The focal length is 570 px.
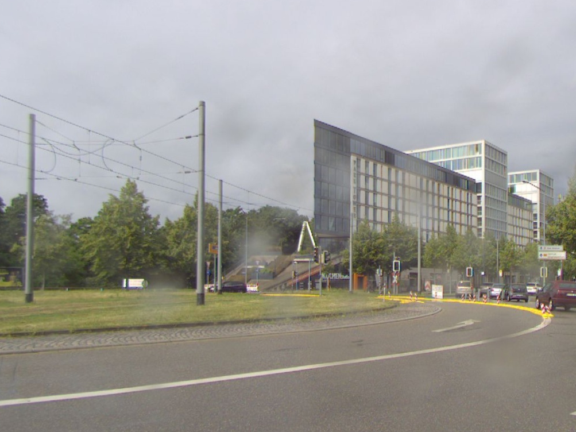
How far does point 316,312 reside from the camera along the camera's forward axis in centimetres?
1743

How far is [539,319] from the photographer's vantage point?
21774mm

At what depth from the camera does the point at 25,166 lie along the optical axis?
2889 cm

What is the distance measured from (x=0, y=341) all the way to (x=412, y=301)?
25.8m

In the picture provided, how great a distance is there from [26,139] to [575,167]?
51810 mm

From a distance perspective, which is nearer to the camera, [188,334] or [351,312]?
[188,334]

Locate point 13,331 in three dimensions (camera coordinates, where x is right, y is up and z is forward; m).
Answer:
(-5.61, -2.33, 12.45)

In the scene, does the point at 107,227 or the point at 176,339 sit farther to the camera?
the point at 107,227

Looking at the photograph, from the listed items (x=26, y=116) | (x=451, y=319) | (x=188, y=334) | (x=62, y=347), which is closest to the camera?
(x=62, y=347)

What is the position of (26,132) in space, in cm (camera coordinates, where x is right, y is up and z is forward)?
(-1216, 366, 2909)

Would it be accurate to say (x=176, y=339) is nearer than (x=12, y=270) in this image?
Yes

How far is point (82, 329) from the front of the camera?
12695 millimetres

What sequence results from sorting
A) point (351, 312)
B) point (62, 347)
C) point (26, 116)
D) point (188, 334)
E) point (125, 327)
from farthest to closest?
point (26, 116), point (351, 312), point (125, 327), point (188, 334), point (62, 347)

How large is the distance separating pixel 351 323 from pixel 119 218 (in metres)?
59.5

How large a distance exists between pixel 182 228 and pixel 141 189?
756 cm

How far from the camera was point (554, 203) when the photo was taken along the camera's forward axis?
57.7 m

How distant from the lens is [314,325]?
47.9 ft

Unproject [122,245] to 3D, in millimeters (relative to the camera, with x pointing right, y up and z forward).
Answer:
(-19002, -3485, 69334)

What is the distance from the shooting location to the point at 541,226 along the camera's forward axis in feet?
200

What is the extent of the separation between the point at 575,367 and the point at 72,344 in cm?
896

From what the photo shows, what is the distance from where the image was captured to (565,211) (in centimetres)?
5610

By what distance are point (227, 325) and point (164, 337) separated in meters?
2.09

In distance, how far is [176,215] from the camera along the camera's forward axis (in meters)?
73.1
